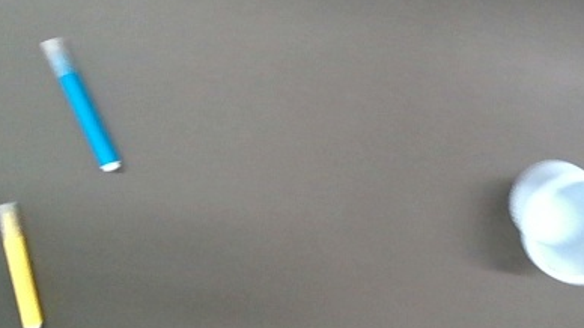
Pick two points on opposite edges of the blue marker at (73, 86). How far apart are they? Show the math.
True span ≈ 13.7 cm
Edges: (50, 39), (114, 170)
Span in pixels = √((114 − 50)² + (170 − 39)²) = 146 px
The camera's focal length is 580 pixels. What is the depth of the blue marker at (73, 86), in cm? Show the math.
Distance = focal length × true span ÷ span in pixels = 580 × 13.7 ÷ 146 = 54.4 cm
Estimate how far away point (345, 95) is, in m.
0.547
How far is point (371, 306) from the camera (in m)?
0.581
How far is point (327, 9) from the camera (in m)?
0.534
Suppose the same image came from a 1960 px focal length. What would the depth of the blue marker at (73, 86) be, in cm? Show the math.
Distance = focal length × true span ÷ span in pixels = 1960 × 13.7 ÷ 146 = 183.9 cm
